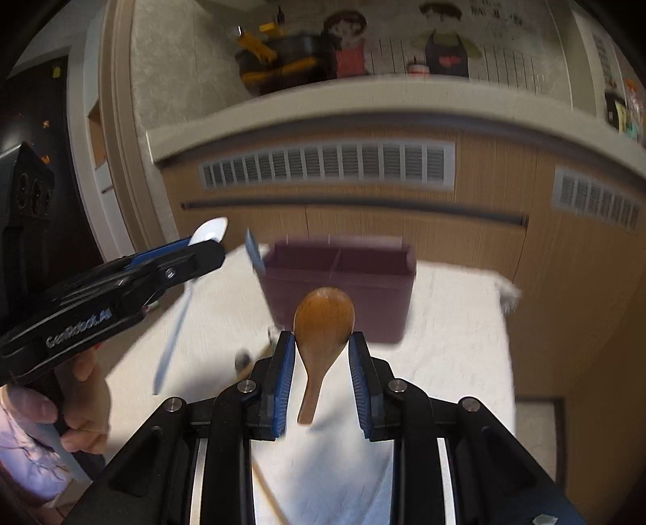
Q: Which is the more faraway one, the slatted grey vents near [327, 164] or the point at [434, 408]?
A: slatted grey vents near [327, 164]
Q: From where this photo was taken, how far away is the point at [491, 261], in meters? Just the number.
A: 0.388
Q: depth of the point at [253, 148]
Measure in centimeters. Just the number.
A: 46.6
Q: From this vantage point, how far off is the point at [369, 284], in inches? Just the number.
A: 9.9
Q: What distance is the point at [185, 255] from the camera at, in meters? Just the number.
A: 0.137
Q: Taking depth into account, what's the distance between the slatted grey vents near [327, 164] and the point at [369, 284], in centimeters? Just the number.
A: 28.0
